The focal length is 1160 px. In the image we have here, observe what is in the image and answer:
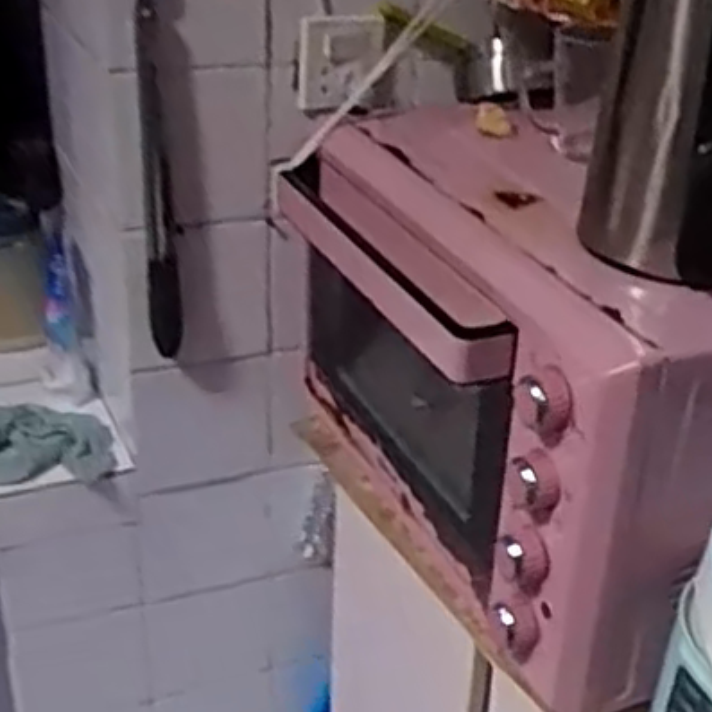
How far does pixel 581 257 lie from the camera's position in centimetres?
88.4

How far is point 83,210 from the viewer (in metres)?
1.235

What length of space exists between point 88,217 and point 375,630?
58.3 cm

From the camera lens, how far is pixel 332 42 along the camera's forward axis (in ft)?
3.583

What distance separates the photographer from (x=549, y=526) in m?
0.789

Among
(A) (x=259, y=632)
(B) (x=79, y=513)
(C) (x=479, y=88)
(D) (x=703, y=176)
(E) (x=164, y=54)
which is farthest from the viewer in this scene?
(A) (x=259, y=632)

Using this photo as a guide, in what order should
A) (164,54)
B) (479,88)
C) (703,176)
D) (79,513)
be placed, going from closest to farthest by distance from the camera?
(703,176) < (164,54) < (479,88) < (79,513)

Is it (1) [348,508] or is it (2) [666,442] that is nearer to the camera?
(2) [666,442]

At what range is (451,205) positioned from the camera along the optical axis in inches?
35.47

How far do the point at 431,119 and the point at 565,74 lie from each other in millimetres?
128

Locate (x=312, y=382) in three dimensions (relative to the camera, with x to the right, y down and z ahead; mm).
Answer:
(-43, 27, 1168)

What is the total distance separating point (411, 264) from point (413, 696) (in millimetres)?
706

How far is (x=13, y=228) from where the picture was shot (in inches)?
58.08

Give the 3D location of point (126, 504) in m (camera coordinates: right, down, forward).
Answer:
(-0.249, 0.163, 1.277)

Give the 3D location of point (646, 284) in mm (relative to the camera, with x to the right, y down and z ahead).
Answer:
(201, -50, 794)

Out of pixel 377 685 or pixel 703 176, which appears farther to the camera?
pixel 377 685

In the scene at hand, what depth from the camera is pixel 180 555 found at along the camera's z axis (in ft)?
4.365

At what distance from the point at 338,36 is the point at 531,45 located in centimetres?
17.9

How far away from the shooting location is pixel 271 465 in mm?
1278

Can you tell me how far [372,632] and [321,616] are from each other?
6.4 centimetres

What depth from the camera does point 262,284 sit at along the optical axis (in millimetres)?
1273

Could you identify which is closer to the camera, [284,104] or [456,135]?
[456,135]

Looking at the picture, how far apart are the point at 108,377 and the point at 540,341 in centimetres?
74.6
